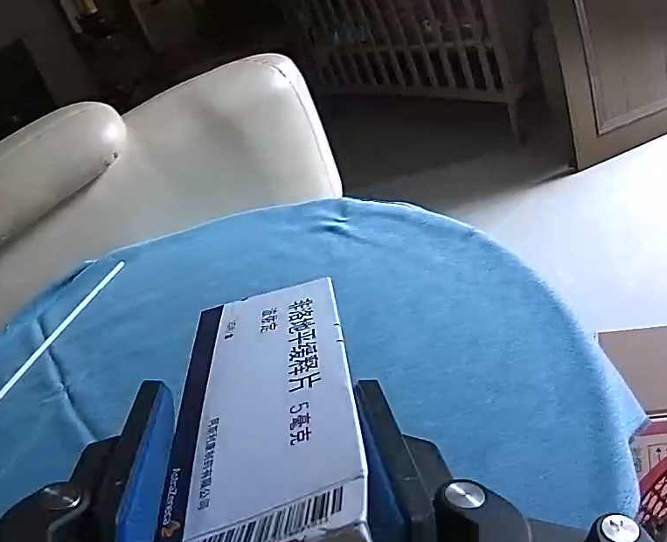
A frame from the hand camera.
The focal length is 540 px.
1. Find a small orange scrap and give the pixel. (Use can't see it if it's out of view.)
can't see it
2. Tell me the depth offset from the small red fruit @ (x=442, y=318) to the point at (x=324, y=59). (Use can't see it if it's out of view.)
can't see it
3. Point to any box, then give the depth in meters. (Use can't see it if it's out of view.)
(x=267, y=445), 0.100 m
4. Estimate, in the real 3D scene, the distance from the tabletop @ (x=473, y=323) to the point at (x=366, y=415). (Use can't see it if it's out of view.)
Straight-line distance, the tabletop @ (x=473, y=323) to the point at (x=366, y=415): 0.378 m.
